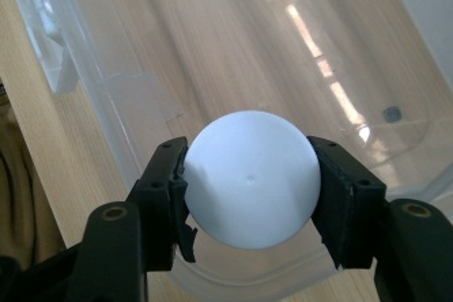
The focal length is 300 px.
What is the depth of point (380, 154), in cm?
20.5
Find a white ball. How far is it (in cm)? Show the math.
Location: (252, 166)
Opposite edges: (253, 110), (253, 248)
Apparent span = 248 − 110 = 138 px
Actual span ≈ 4.0 cm
Depth = focal length × actual span ÷ apparent span = 300 × 4.0 ÷ 138 = 8.7 cm
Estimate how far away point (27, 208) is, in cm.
23.6
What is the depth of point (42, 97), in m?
0.22
